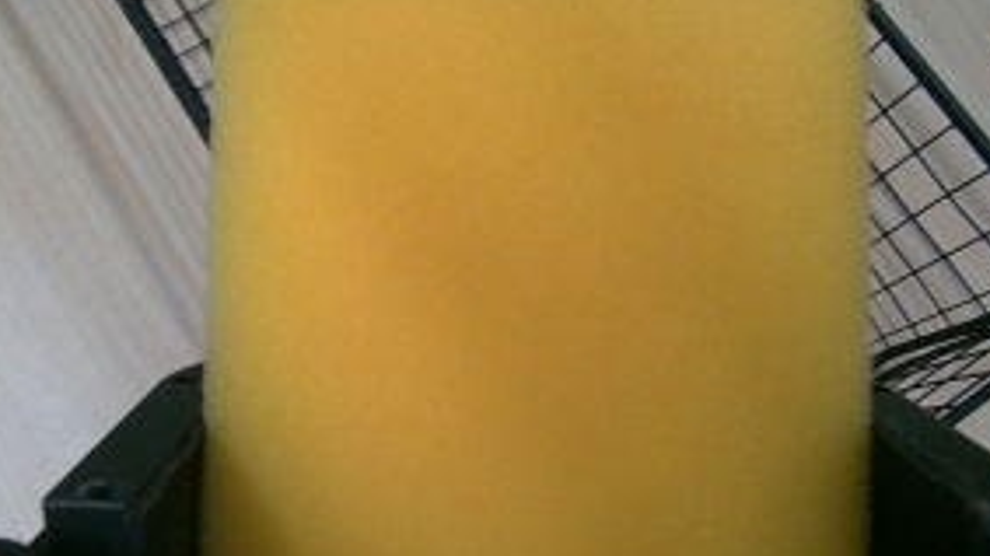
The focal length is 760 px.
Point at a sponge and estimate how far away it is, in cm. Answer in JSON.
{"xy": [540, 330], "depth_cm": 6.9}
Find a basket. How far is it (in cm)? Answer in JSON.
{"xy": [960, 225], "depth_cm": 25.2}
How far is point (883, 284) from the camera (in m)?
0.24
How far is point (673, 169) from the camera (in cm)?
6.9
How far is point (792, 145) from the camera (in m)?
0.07
